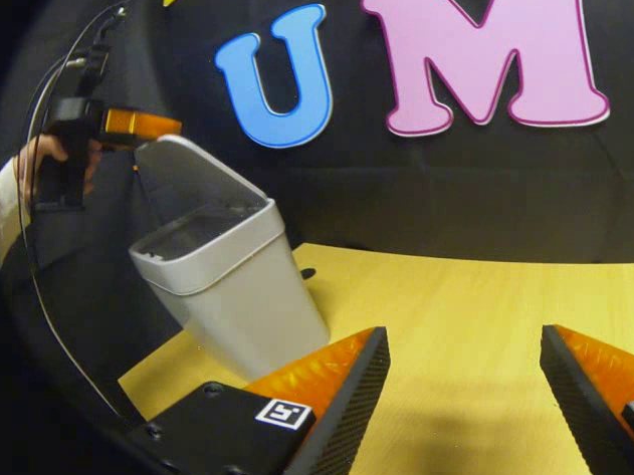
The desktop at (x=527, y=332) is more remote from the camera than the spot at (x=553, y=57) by 116 mm.
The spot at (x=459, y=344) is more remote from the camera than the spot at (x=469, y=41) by 102 mm.
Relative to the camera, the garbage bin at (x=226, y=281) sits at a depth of 382 mm.
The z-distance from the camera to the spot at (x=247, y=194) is 446 mm.
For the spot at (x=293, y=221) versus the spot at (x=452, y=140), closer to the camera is the spot at (x=452, y=140).
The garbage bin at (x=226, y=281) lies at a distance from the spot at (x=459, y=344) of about 325 mm.
